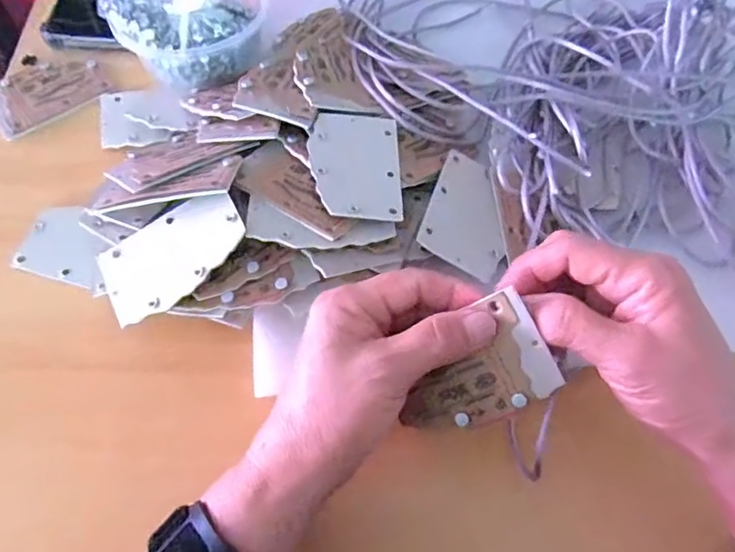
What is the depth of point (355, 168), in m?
0.334
